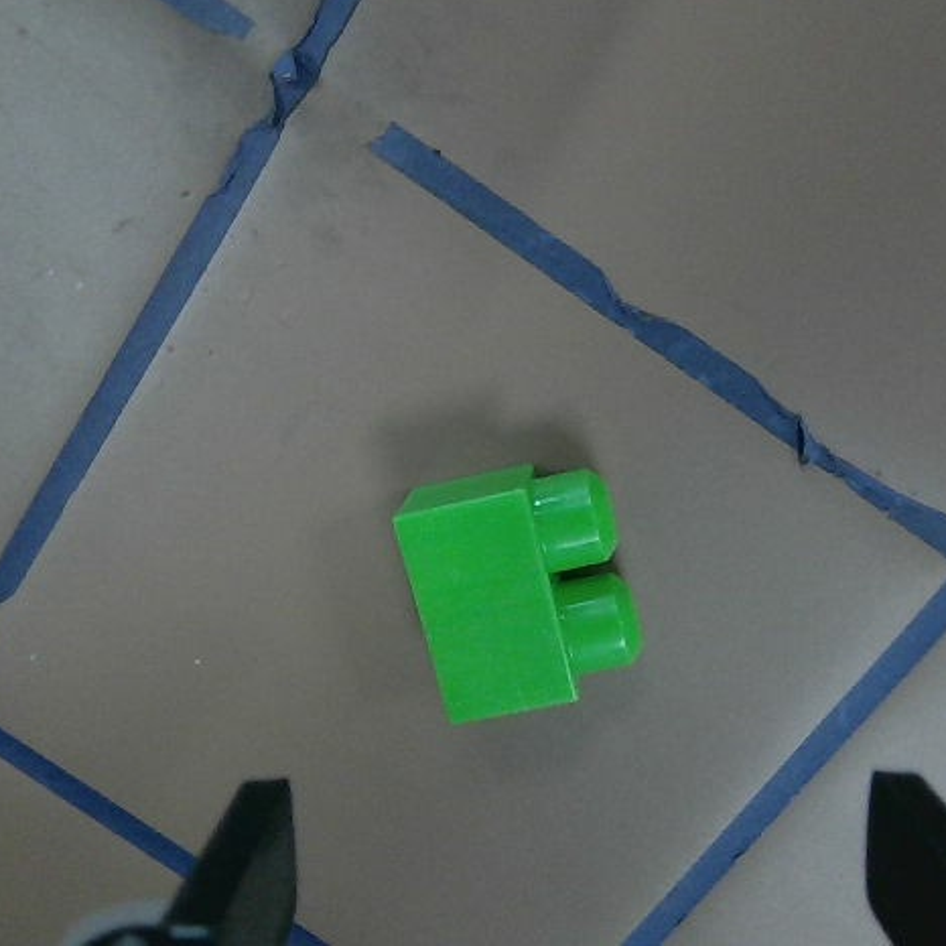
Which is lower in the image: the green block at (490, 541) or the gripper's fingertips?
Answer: the gripper's fingertips
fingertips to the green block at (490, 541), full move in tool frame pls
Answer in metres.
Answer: 0.016m left, 0.025m up, 0.096m forward
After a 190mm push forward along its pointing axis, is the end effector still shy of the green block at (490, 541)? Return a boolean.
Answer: false
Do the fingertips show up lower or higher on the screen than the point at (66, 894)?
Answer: higher
